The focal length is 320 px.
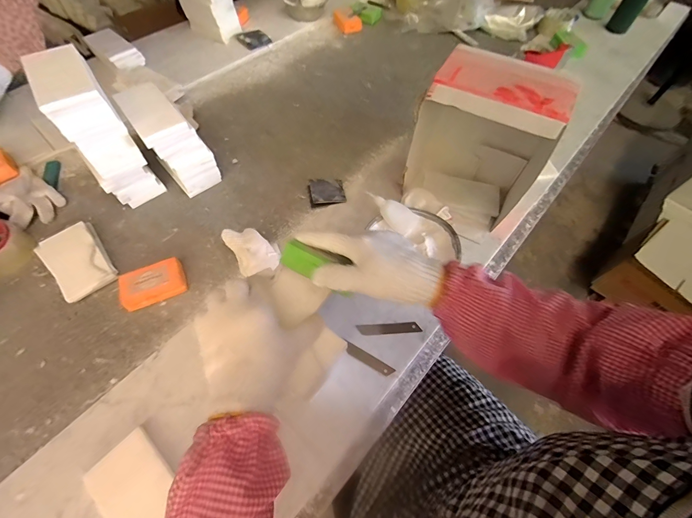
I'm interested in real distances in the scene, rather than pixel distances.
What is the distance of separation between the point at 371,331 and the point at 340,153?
434mm

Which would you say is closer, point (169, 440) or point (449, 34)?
point (169, 440)

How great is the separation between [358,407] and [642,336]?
33.2cm

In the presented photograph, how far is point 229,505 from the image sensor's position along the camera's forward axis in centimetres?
22.1

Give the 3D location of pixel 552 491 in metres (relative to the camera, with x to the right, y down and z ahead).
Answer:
(0.134, 0.150, 0.204)

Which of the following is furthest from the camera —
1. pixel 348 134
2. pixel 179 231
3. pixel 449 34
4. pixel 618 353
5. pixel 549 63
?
pixel 449 34

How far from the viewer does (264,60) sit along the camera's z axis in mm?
935

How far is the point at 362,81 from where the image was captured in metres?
0.887

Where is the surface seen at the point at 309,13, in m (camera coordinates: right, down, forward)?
(-0.122, -0.812, 1.045)

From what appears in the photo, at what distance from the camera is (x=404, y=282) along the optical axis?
32.3 centimetres

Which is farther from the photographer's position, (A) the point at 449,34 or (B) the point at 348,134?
(A) the point at 449,34

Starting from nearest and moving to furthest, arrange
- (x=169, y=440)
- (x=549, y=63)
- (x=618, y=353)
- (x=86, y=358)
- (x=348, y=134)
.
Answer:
(x=618, y=353) → (x=169, y=440) → (x=86, y=358) → (x=348, y=134) → (x=549, y=63)

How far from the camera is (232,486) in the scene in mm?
226

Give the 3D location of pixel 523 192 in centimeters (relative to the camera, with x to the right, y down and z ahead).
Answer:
(29.2, -10.9, 52.0)

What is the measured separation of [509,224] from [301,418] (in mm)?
522

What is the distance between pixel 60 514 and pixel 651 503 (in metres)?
0.593

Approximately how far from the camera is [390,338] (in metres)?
0.503

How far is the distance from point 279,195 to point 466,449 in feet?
1.826

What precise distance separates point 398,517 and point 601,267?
1.681m

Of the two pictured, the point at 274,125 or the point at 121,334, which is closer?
the point at 121,334

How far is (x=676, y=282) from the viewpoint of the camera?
4.558 feet

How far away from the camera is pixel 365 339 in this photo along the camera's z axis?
1.631ft

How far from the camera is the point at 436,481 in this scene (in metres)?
0.460
